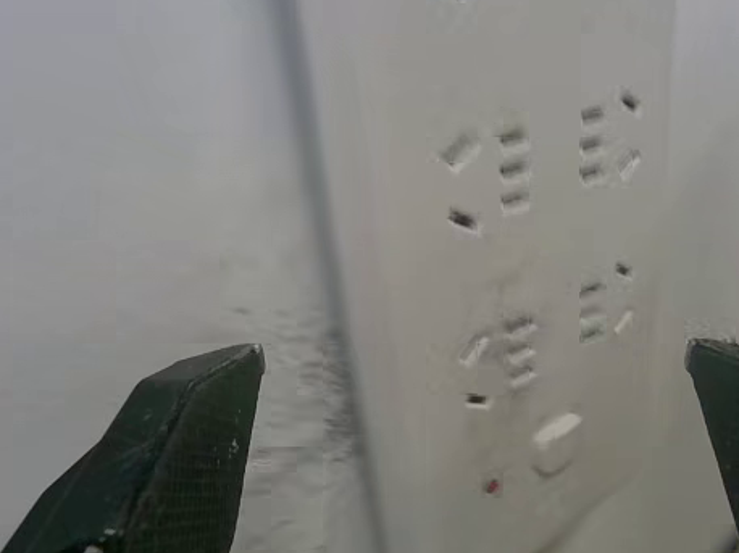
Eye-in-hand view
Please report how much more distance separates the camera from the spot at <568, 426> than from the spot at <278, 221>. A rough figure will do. 3 cm
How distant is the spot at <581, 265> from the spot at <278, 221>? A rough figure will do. 7 cm
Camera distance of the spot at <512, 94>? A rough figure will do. 12 cm
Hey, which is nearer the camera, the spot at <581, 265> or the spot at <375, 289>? the spot at <375, 289>
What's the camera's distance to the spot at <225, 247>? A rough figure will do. 12 cm
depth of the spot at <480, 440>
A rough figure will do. 14 cm
